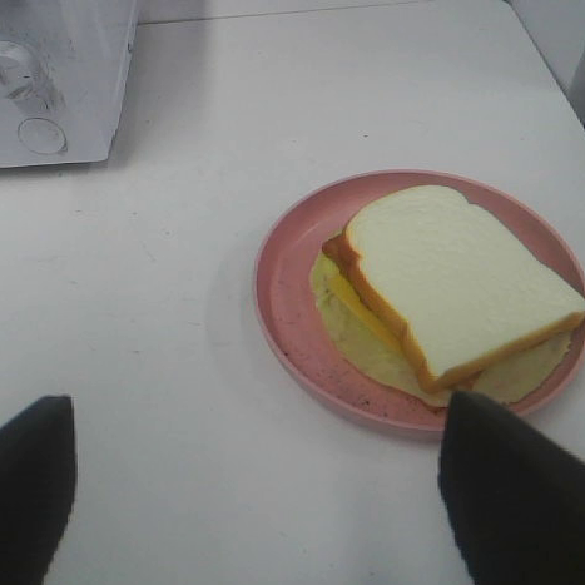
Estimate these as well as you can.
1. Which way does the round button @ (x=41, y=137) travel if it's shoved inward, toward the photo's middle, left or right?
Right
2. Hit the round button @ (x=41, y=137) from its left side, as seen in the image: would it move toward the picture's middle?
Yes
